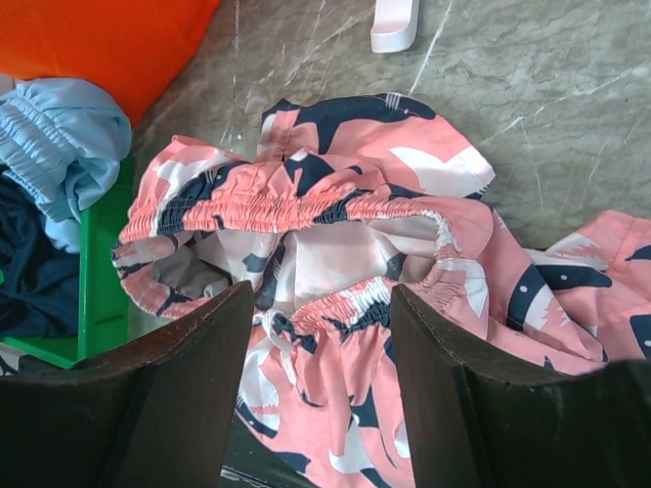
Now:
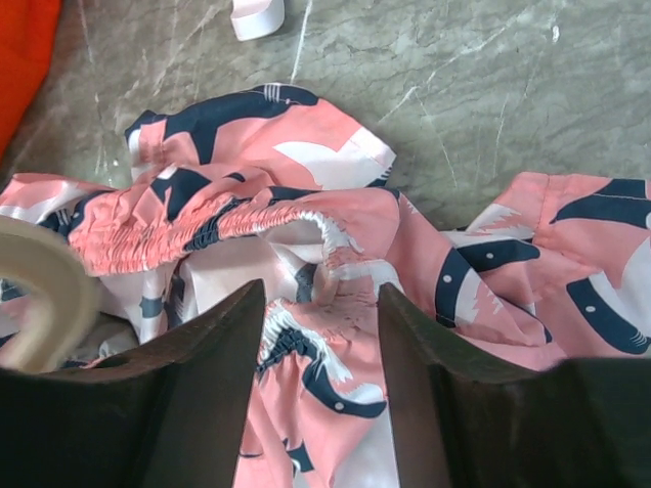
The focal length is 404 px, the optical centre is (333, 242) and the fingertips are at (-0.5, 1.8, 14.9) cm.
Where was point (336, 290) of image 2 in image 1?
[439, 276]
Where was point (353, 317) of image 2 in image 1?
[443, 302]
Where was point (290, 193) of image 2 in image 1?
[404, 192]
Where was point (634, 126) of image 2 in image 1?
out of view
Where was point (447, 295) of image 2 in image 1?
[521, 302]
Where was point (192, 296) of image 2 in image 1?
[292, 261]
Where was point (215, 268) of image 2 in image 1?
[318, 242]
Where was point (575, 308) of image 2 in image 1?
[634, 339]
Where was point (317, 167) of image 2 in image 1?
[424, 173]
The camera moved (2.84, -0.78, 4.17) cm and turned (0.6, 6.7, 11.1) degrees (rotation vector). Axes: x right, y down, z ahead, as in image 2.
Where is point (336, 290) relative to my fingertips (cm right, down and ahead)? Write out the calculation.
Same point in image 1: (439, 276)
Lens distortion: small
Without the rotation = (439, 276) rotated by (-0.6, -6.7, -11.1) degrees = (395, 263)
Shift in x = 395 - 336 = 59 px
Pixels from centre = 395 - 333 = 62 px
Depth = (focal length * move right - pixels from centre * move ahead) / shift = (404 * 2.84 - 62 * 4.17) / 59 = (1147.36 - 258.54) / 59 = 888.82 / 59 = 15.1 cm
Right of the camera = (x - centre x) * depth / focal length = (336 - 333) * 15.1 / 404 = 0.1 cm
Down from the camera = (y - centre y) * depth / focal length = (290 - 242) * 15.1 / 404 = 1.8 cm
Offset = (right, down, depth) - fingertips = (0.1, 1.8, 15.1) - (-0.5, 1.8, 14.9) = (0.6, 0.0, 0.2) cm
Between the fingers? yes
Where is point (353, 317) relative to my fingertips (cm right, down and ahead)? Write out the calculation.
Same point in image 1: (443, 302)
Lens distortion: small
Without the rotation = (443, 302) rotated by (-0.6, -6.7, -11.1) degrees = (404, 287)
Shift in x = 404 - 353 = 51 px
Pixels from centre = 404 - 333 = 71 px
Depth = (focal length * move right - pixels from centre * move ahead) / shift = (404 * 2.84 - 71 * 4.17) / 51 = (1147.36 - 296.07) / 51 = 851.29 / 51 = 16.7 cm
Right of the camera = (x - centre x) * depth / focal length = (353 - 333) * 16.7 / 404 = 0.8 cm
Down from the camera = (y - centre y) * depth / focal length = (317 - 242) * 16.7 / 404 = 3.1 cm
Offset = (right, down, depth) - fingertips = (0.8, 3.1, 16.7) - (-0.5, 1.8, 14.9) = (1.3, 1.3, 1.8) cm
Between the fingers? no
